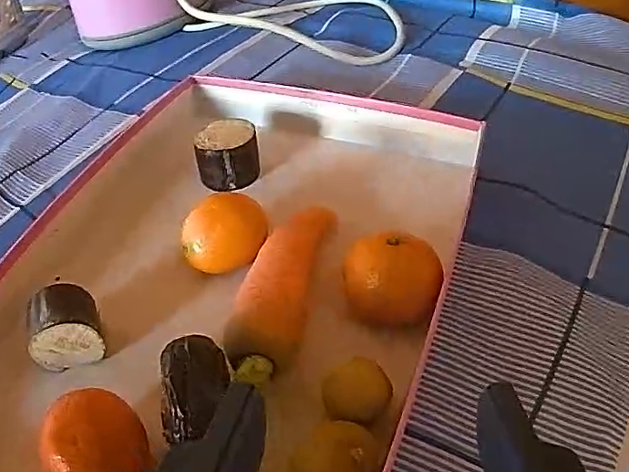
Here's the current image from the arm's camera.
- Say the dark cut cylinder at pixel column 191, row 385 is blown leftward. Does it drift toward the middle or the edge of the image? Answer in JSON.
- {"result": "the edge"}
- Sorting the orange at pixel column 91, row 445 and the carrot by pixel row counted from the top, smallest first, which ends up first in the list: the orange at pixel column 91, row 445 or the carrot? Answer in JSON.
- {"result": "the carrot"}
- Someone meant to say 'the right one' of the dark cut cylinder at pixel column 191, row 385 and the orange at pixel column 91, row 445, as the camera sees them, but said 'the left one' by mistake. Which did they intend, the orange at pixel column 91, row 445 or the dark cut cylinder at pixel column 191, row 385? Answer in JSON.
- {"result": "the dark cut cylinder"}
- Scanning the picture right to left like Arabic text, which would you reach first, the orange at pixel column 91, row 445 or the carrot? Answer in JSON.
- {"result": "the carrot"}
